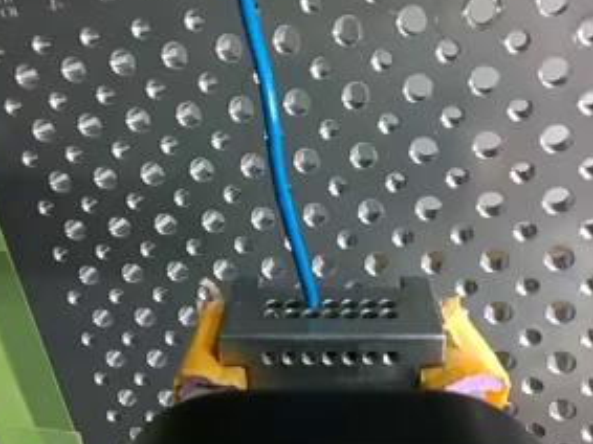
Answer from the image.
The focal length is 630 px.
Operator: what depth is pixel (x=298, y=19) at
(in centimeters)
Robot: Roughly 20.1 centimeters.
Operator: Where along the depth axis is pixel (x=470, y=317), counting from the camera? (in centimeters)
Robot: Roughly 22.1 centimeters.
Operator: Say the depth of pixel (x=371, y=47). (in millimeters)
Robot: Roughly 197 millimeters.
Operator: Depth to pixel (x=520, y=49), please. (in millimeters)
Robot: Roughly 186 millimeters.
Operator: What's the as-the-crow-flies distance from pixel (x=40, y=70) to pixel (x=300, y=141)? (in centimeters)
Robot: Roughly 9.9 centimeters.
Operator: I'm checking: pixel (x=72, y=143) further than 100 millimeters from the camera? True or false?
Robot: True.
